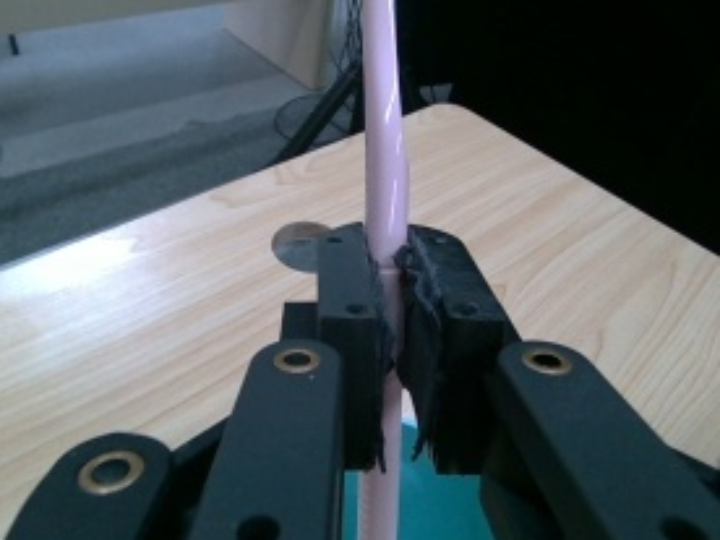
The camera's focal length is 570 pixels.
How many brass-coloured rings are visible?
Three rings
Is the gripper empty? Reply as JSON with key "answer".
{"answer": "no"}
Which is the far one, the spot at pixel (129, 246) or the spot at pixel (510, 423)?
The spot at pixel (129, 246)
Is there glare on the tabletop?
Yes, there is a bright patch of glare on the left side of the tabletop.
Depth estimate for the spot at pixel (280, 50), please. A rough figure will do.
1878 mm
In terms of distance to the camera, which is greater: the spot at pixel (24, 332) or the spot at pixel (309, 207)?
The spot at pixel (309, 207)
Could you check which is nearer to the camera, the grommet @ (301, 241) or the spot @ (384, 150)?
The spot @ (384, 150)
